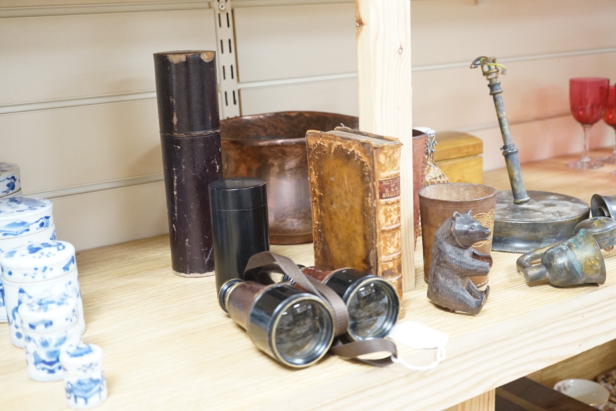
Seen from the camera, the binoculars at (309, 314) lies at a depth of 76.6 centimetres.
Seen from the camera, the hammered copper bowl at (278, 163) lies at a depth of 98.8 centimetres.
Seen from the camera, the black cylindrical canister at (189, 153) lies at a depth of 92.1 centimetres.
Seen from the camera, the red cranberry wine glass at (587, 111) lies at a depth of 125.6 centimetres.
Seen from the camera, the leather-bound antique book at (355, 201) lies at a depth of 82.5 centimetres.
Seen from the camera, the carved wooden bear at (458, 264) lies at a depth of 82.5 centimetres.
